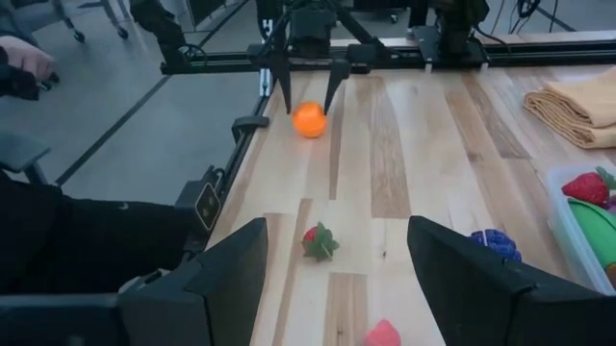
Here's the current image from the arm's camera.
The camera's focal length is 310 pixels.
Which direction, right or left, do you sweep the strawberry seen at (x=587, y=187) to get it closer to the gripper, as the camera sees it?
left
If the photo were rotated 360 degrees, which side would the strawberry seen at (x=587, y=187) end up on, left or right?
right
